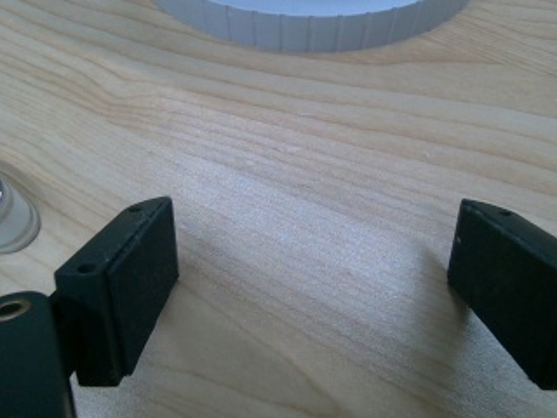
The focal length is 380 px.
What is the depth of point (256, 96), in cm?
13.3
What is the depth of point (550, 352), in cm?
6.4
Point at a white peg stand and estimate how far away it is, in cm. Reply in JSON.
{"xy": [277, 25], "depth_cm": 13.5}
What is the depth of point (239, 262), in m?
0.104
